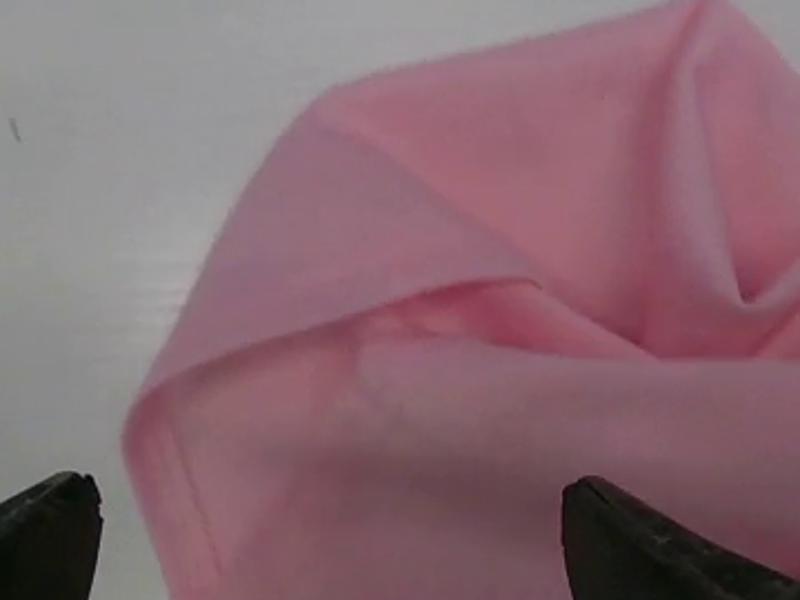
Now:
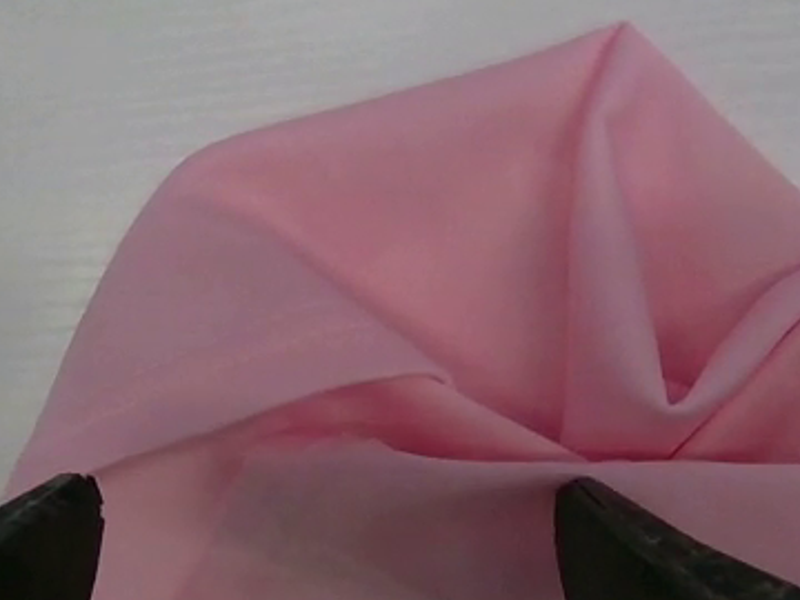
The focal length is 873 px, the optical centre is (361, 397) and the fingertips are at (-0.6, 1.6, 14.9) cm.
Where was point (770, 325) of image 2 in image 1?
out of view
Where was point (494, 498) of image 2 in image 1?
[578, 397]
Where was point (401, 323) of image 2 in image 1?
[503, 237]
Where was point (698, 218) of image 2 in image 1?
[773, 157]
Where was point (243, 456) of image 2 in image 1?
[356, 349]
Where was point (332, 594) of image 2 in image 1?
[429, 482]
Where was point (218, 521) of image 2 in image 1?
[324, 409]
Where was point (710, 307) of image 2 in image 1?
[780, 234]
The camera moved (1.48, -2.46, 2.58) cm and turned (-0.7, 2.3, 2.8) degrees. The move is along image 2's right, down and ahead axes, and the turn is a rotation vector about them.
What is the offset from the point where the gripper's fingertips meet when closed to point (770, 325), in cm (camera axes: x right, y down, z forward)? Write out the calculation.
Same point in image 1: out of view, so can't triangulate
Depth by eye ≈ 15.6 cm
Right of the camera = (x - centre x) · depth / focal length = (770 - 361) · 15.6 / 873 = 7.3 cm
Down from the camera = (y - centre y) · depth / focal length = (325 - 397) · 15.6 / 873 = -1.3 cm
From the fingertips = (right, down, depth) - fingertips = (7.3, -1.3, 15.6) - (-0.6, 1.6, 14.9) = (7.9, -2.9, 0.7) cm
If I closed now, would that point be between the fingertips? no
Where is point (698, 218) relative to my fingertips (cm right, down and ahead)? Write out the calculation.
Same point in image 1: (773, 157)
Lens distortion: small
Corrected for the turn = (773, 157) rotated by (0.7, -2.3, -2.8) degrees = (720, 131)
Shift in y = 131 - 218 = -87 px
Pixels from centre = 131 - 397 = -266 px
Depth = (focal length · move down - pixels from centre · move ahead) / shift = (873 · (-2.46) - (-266) · 2.58) / (-87) = (-2147.58 - (-686.28)) / (-87) = -1461.3 / (-87) = 16.8 cm
Right of the camera = (x - centre x) · depth / focal length = (698 - 361) · 16.8 / 873 = 6.5 cm
Down from the camera = (y - centre y) · depth / focal length = (218 - 397) · 16.8 / 873 = -3.4 cm
From the fingertips = (right, down, depth) - fingertips = (6.5, -3.4, 16.8) - (-0.6, 1.6, 14.9) = (7.1, -5.0, 1.9) cm
If I closed now, would that point be between the fingertips? no
